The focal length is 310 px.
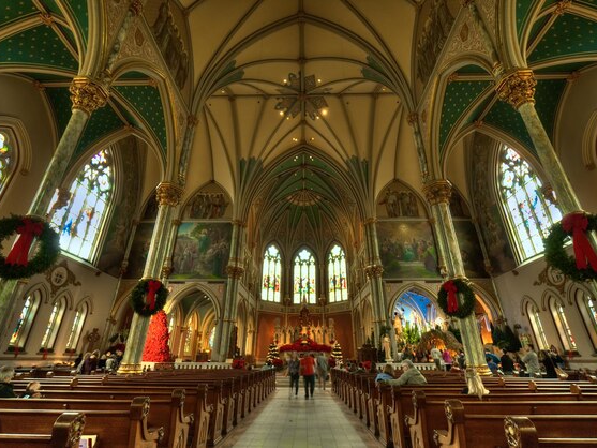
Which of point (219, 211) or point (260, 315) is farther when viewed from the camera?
point (260, 315)

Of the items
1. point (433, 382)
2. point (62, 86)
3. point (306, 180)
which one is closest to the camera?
point (433, 382)

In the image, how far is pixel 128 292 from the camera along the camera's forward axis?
1946 centimetres

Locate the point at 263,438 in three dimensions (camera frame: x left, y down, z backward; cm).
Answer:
(64, 394, -565)

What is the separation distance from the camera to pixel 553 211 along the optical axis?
1434cm

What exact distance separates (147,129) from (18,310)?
9.57 metres

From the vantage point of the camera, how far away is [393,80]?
554 inches

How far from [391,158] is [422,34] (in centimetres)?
936

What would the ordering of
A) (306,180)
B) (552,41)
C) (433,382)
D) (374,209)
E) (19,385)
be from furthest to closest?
(306,180)
(374,209)
(552,41)
(433,382)
(19,385)

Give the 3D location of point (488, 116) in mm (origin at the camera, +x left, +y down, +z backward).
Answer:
(-9576, -5430, -15201)

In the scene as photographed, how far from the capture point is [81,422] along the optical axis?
5.88 feet

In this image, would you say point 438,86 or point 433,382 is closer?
point 433,382

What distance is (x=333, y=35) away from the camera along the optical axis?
15.3 m

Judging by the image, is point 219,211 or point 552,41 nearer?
point 552,41

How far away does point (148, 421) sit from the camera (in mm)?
3577

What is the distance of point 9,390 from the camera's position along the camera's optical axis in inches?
152

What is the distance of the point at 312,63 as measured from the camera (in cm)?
1725

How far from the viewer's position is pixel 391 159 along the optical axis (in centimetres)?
2119

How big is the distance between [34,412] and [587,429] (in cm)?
472

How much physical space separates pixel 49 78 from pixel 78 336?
41.6ft

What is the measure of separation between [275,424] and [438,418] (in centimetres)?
445

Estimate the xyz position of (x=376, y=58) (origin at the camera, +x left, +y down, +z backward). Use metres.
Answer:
(-3.66, -7.72, -14.20)

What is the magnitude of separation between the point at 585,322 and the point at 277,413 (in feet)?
46.0
